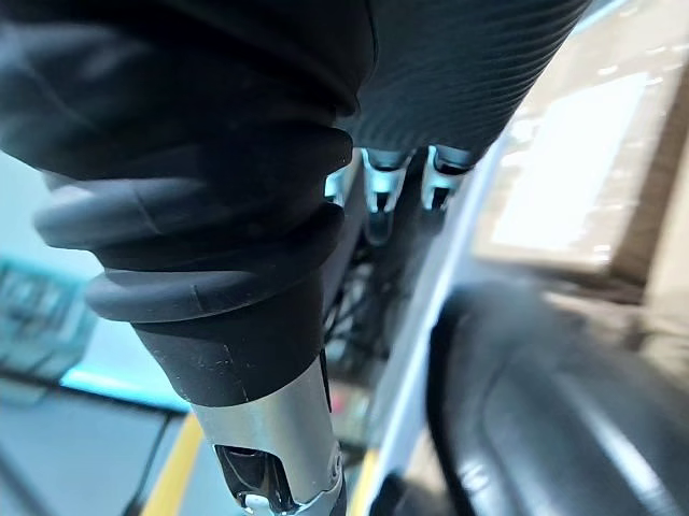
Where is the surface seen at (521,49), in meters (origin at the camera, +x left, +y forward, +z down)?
(-0.035, 0.062, -0.042)

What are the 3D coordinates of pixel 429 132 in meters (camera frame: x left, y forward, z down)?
(-0.026, 0.090, -0.039)

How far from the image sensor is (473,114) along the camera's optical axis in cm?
8.2

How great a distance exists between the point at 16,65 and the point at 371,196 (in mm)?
129

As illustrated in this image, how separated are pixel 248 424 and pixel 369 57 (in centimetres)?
8.4

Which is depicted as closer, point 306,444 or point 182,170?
point 182,170

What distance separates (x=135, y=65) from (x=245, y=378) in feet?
0.196

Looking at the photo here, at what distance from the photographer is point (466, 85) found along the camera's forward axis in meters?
0.072

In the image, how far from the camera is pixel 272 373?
0.244ft

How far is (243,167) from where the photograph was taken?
0.170 ft

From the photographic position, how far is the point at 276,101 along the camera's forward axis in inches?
2.01

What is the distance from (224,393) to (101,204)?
1.84 inches

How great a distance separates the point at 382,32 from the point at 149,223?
5.3 cm

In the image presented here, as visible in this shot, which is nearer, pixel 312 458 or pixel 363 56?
pixel 363 56

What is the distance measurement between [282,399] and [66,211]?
57mm

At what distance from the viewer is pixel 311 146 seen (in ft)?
0.188

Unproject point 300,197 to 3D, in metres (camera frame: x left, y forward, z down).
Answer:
(0.006, 0.060, -0.014)

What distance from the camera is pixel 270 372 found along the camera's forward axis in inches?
2.92

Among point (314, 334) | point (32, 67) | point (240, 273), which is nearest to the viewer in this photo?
point (32, 67)

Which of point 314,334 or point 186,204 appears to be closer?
point 186,204

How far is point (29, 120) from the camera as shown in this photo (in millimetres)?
43

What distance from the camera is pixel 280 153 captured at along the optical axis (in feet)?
0.176

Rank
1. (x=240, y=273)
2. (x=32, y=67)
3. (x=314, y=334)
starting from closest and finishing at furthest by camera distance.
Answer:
(x=32, y=67), (x=240, y=273), (x=314, y=334)
